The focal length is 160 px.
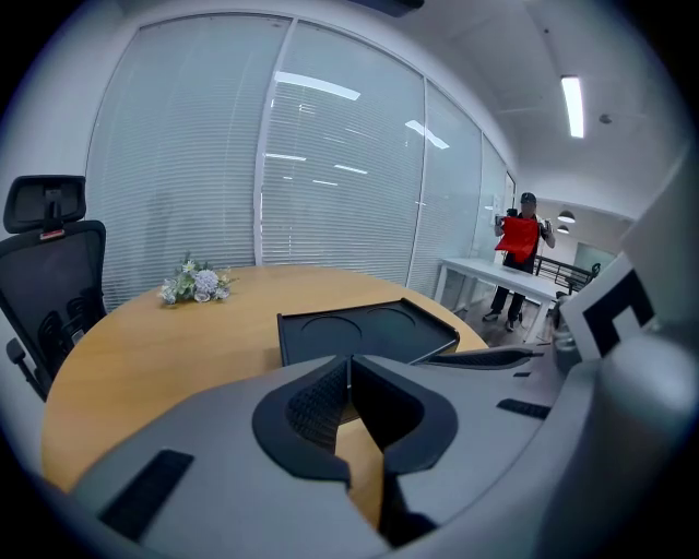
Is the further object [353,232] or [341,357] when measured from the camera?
[353,232]

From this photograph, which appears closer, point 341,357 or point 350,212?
point 341,357

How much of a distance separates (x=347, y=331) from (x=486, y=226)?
2464mm

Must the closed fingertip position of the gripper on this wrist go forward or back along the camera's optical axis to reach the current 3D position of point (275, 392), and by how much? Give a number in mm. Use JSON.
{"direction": "back", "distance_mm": 49}

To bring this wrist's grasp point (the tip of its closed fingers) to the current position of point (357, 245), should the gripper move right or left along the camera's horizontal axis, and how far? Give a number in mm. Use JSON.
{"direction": "right", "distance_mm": 48}

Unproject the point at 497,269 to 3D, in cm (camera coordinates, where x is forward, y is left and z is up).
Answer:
(121.9, -137.2, 8.0)

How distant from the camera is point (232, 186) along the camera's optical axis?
0.594m

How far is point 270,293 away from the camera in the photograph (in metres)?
0.444

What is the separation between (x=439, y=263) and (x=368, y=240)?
848 mm

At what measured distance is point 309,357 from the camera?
0.159 m

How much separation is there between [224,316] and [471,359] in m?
0.421

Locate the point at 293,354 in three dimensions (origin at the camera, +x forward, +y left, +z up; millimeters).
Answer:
(160, 58, -81)

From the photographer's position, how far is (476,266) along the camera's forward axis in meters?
1.211

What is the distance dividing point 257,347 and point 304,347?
0.421 ft

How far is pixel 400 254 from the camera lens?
1.162 metres

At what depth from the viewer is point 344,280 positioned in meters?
0.617

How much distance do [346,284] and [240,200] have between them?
24.16 inches

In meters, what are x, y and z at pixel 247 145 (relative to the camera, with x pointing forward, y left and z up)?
(0.559, 0.456, 0.599)

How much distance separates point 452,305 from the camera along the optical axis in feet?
5.853

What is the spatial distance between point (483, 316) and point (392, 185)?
6.448 ft

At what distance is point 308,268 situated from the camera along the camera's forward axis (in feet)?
2.456

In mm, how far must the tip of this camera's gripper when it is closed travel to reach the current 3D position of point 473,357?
100

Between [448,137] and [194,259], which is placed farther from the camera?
[448,137]

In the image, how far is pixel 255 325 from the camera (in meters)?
0.295

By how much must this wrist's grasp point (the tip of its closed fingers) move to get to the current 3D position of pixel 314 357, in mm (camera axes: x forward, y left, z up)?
(51, 44, -30)

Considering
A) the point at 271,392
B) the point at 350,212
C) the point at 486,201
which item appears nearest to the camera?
the point at 271,392

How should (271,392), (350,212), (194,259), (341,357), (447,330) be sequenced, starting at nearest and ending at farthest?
(271,392), (341,357), (447,330), (194,259), (350,212)
